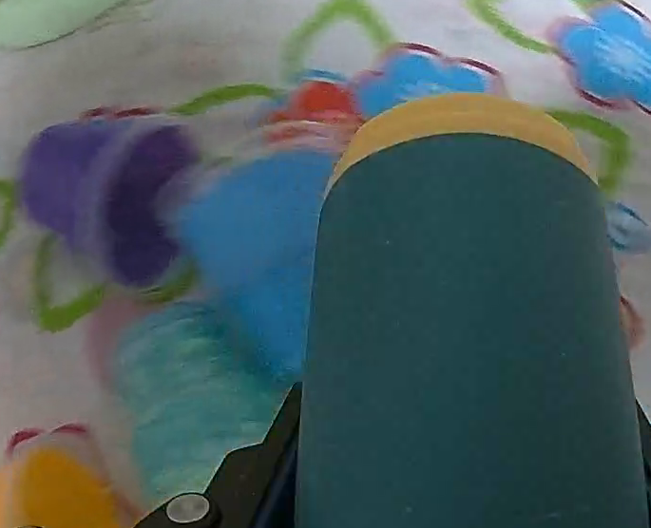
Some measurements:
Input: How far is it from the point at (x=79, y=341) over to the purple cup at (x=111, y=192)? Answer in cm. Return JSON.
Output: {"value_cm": 9.5}
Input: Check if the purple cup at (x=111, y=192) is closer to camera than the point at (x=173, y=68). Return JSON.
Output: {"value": true}
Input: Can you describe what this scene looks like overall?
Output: A large dark teal object with a tan rim fills much of the right side, close to the camera, with black gripper parts visible at the bottom. Beyond it, a purple cup, a bright blue object and a streaky turquoise item sit on a white cloth printed with colourful flowers and green loops. The background is somewhat blurry.
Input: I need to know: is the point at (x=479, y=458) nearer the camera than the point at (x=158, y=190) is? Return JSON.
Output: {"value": true}
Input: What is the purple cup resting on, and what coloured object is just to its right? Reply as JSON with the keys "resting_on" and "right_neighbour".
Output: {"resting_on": "white floral-patterned cloth", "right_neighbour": "bright blue object"}
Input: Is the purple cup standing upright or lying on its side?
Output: Lying on its side
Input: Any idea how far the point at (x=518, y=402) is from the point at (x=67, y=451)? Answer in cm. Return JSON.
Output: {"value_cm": 24.7}
